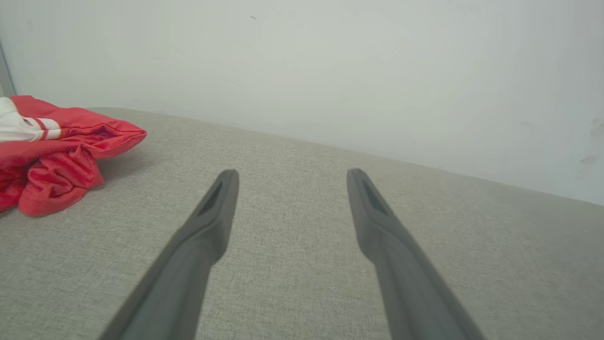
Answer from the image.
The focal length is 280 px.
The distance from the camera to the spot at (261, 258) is 9.8 inches.
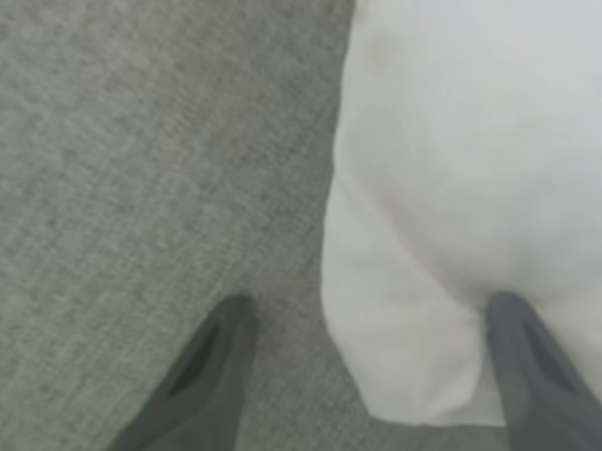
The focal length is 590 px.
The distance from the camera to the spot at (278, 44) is 3.5 inches.
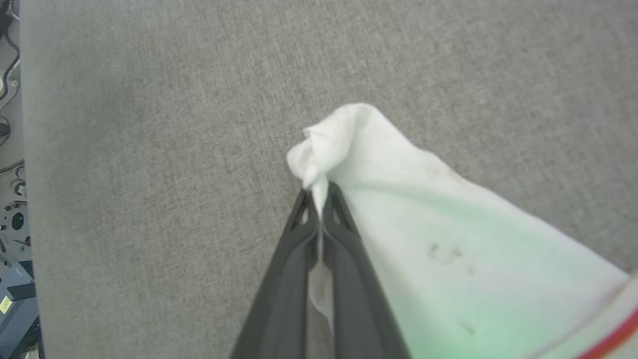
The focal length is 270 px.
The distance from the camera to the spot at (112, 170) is 4.8 inches.
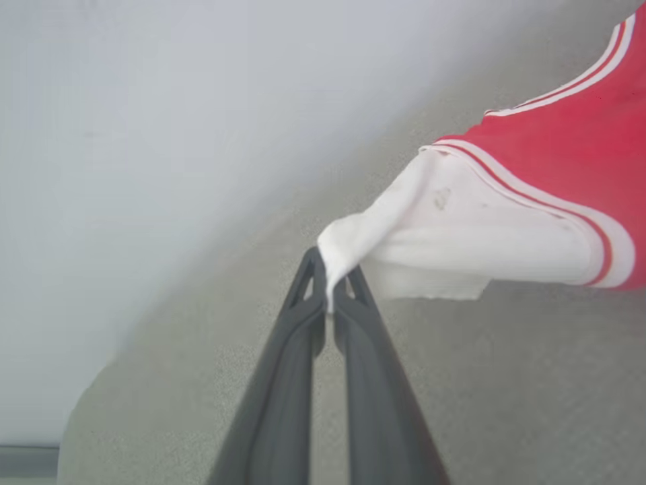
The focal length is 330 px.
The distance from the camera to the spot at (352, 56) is 18.1 inches.
